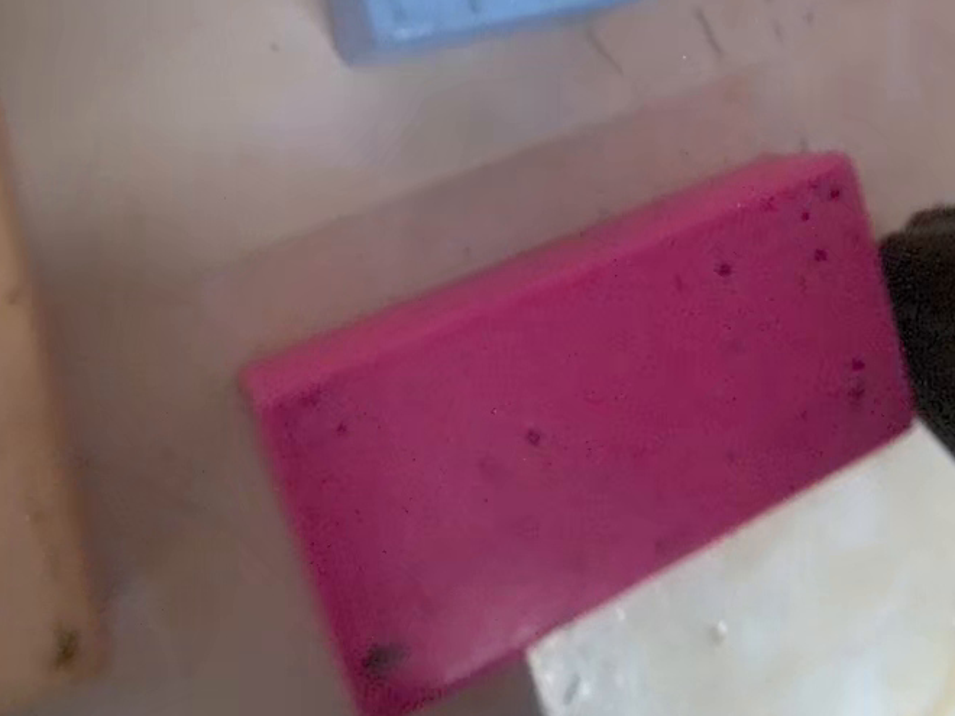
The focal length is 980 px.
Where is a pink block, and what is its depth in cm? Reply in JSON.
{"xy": [521, 439], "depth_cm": 8.2}
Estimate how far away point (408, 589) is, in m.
0.078
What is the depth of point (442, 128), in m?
0.094
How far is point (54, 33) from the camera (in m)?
0.081
